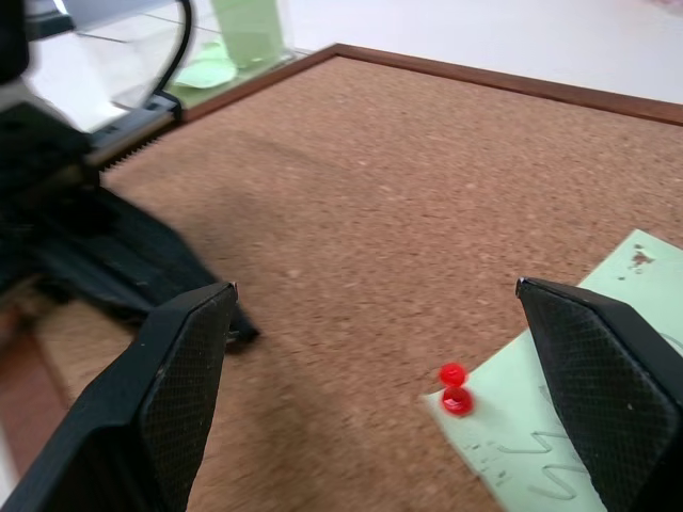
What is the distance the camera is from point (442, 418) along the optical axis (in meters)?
0.107

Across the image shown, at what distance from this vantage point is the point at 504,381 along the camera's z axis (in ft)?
0.366

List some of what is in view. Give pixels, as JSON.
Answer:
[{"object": "green note", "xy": [566, 449]}]

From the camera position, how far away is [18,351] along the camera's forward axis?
14.0cm

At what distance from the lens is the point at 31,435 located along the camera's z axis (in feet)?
0.380

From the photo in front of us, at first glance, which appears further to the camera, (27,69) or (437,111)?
(437,111)

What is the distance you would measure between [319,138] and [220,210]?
73 millimetres

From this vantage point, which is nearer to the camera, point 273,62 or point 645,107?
point 645,107

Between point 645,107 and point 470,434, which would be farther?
point 645,107

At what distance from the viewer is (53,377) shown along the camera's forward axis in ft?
0.431

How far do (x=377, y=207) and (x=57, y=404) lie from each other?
0.432 ft

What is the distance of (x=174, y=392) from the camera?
0.066m

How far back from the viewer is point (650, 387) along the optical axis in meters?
0.058

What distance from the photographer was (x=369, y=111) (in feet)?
0.796

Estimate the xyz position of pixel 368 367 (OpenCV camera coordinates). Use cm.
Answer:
(1.0, 3.3, 12.1)

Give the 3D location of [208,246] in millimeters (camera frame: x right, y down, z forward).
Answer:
(-52, -4, 171)

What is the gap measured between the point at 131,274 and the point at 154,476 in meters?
0.074

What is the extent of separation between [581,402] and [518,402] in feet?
0.109
